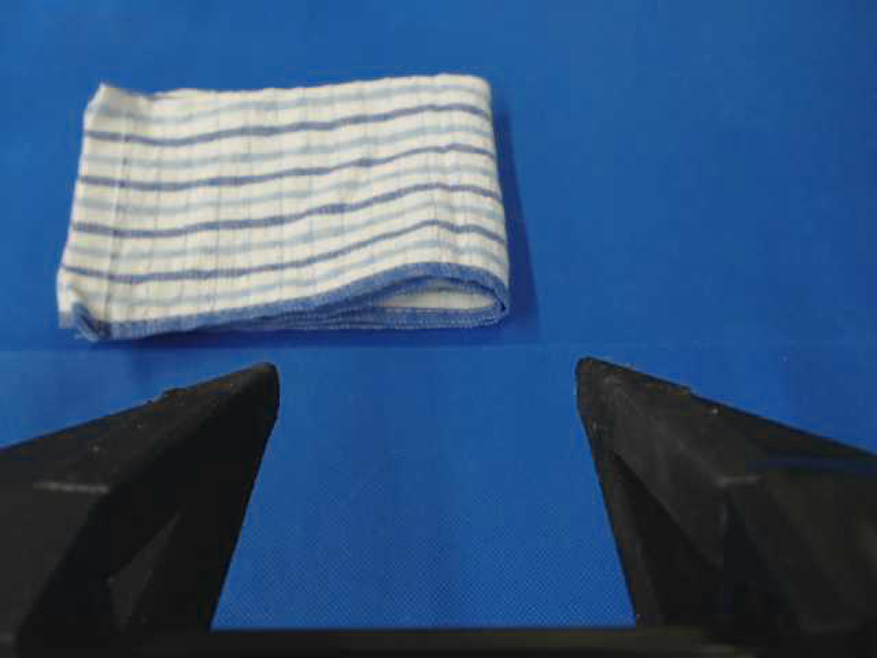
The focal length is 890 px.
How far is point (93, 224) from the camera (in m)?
0.359
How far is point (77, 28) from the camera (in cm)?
46.2
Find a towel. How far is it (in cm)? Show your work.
Pixel: (289, 206)
Edge pixels: (70, 214), (503, 200)
Size in pixels = √((503 − 70)² + (214 − 200)²) = 433 px
Actual size ≈ 17.6 cm
Distance from the camera = focal length × actual size / size in pixels = 890 × 17.6 / 433 = 36.2 cm
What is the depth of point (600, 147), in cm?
41.2
